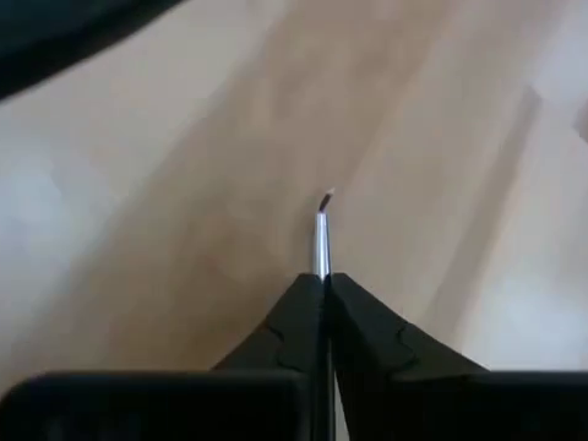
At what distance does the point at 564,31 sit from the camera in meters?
0.14

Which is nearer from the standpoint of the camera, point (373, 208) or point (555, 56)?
point (373, 208)

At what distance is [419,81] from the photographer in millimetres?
118

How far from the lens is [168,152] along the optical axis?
0.308 feet

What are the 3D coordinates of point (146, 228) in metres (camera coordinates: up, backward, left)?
(-0.002, -0.090, 0.034)

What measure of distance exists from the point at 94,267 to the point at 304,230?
0.05 m

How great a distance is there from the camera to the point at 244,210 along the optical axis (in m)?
0.10

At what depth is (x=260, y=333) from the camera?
0.07 metres

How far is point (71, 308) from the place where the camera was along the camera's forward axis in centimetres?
8.4

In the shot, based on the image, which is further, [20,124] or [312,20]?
[312,20]

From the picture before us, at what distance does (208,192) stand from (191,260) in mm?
17

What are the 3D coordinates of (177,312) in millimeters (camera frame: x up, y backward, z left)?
(-21, -90, 27)

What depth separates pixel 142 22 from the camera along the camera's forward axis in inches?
3.78

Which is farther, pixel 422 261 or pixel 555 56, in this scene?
pixel 555 56

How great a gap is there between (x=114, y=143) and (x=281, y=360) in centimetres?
6.3

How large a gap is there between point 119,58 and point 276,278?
0.212 ft

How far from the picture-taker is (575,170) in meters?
0.13

